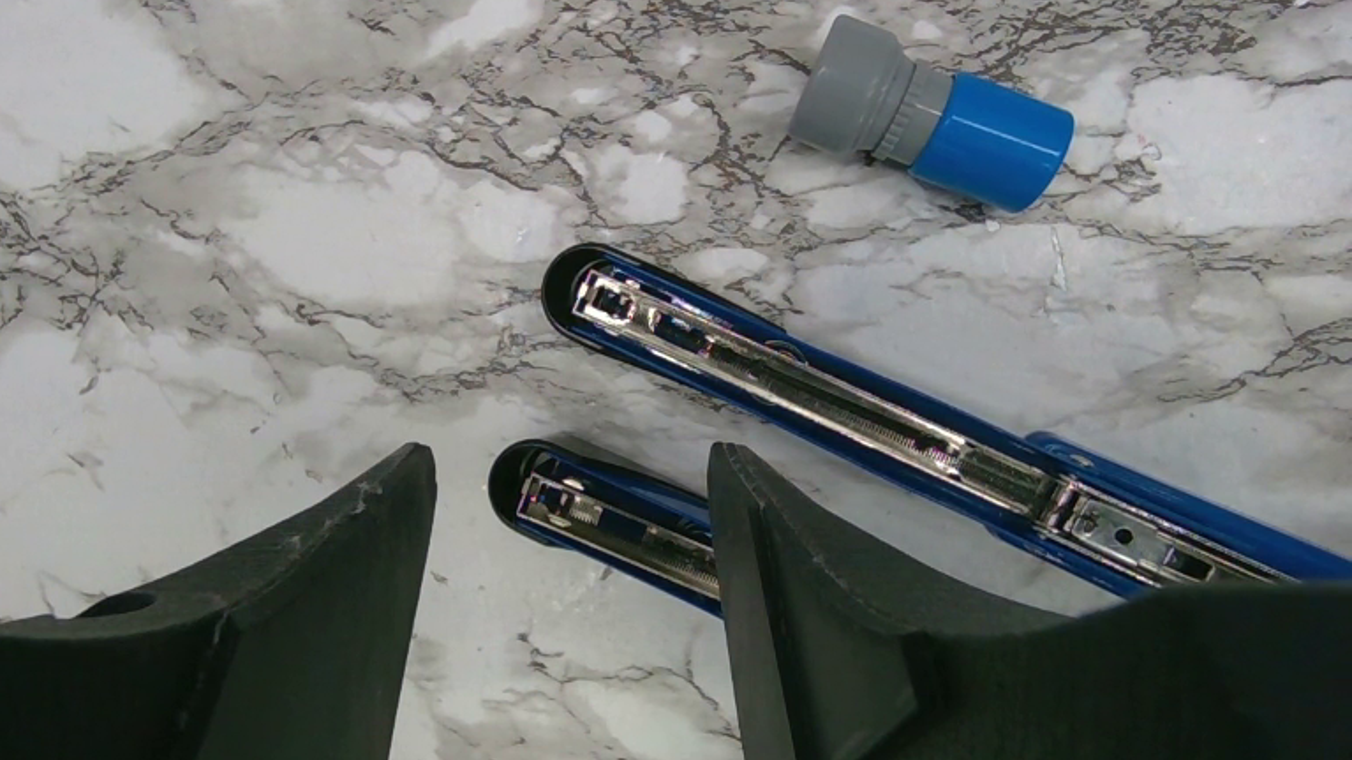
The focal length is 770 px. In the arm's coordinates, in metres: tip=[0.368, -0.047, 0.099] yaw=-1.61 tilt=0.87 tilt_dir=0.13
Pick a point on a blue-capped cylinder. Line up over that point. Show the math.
Blue-capped cylinder: at (980, 138)
Spot straight below the gripper: (637, 421)
Gap right in the picture ~ 0.089 m
Gap up in the picture ~ 0.074 m
Picture right, in the arm's axes = (cos(yaw), sin(yaw)) = (cos(-1.61), sin(-1.61)) = (-0.039, -0.999)
Picture up, in the arm's axes = (-sin(yaw), cos(yaw)) = (0.999, -0.039)
Move = gap right * picture right + gap up * picture up = 0.089 * (-0.039, -0.999) + 0.074 * (0.999, -0.039) = (0.070, -0.092) m
New position = tip + move = (0.368, -0.047) + (0.070, -0.092) = (0.438, -0.139) m
Distance to move = sqrt(0.070**2 + (-0.092)**2) = 0.116 m
Lined up before moving (within 0.02 m)? 0.116 >= 0.02, so no
